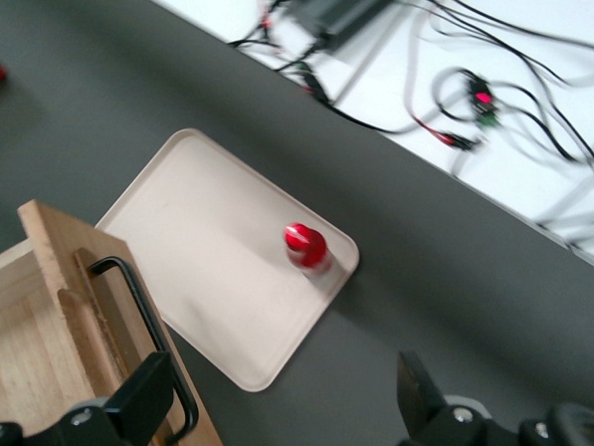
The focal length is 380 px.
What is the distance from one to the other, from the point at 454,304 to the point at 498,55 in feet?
1.369

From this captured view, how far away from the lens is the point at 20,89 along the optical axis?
74.2 cm

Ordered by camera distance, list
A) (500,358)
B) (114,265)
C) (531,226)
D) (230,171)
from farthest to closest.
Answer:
(230,171), (531,226), (500,358), (114,265)

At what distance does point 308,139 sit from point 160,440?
1.594 feet

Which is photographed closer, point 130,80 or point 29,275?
point 29,275

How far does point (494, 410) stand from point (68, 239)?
21.37 inches

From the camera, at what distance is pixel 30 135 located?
71.2cm

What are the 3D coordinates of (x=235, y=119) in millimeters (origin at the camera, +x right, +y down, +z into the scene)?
(-106, -177, 663)

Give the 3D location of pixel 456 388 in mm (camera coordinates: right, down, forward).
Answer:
(218, 227, 515)

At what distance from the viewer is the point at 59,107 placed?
0.720 m

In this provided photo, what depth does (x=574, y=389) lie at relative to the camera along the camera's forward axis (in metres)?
0.494

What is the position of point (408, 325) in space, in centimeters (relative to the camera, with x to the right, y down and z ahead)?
(16.0, 14.7, 54.4)

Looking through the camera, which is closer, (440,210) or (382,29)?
(440,210)

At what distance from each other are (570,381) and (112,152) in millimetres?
789

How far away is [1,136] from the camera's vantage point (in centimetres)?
72.0

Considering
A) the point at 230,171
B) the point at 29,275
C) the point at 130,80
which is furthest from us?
the point at 130,80

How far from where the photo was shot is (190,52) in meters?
0.710

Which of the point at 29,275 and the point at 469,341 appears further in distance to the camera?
the point at 469,341

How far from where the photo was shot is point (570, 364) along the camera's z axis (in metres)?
0.502

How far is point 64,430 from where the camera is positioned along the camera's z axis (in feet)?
0.301

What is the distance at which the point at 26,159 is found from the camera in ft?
2.299

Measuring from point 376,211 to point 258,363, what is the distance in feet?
0.948

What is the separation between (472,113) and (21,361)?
2.162 feet
